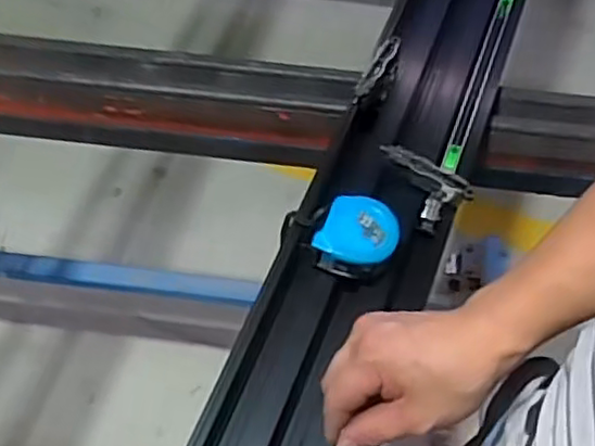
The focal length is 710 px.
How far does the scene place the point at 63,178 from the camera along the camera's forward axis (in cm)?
174.6

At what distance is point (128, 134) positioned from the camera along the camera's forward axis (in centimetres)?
83.4

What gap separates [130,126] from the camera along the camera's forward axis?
0.815m

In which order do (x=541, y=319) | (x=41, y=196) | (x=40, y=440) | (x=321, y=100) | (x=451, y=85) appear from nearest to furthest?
(x=541, y=319) < (x=321, y=100) < (x=451, y=85) < (x=40, y=440) < (x=41, y=196)

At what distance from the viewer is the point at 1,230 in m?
1.752

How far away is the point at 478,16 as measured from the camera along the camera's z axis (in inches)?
40.58

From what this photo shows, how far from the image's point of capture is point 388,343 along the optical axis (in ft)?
1.492

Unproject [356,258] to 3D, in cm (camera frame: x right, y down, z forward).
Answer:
(4.9, 3.0, 58.5)

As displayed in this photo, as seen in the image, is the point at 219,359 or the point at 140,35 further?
the point at 140,35

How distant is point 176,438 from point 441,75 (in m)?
0.886

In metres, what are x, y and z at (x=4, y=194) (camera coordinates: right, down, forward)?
(-0.709, -0.068, 1.735)

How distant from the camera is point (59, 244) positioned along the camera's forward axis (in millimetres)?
1771

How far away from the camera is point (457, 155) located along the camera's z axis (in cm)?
69.2

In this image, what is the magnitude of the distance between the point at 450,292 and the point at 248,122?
0.929 m

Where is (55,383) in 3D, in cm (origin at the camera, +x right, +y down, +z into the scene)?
(-51.2, 34.1, 150.9)

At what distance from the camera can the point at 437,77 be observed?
1.072 metres

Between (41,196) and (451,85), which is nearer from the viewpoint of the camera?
(451,85)

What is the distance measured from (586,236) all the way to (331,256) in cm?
21.9

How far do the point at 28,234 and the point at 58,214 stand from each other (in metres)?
0.087

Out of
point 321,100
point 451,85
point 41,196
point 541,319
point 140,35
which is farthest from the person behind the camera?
point 140,35

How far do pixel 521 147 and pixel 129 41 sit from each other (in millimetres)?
1725

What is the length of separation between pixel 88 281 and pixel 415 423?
893 mm

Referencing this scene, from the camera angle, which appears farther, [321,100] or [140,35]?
[140,35]
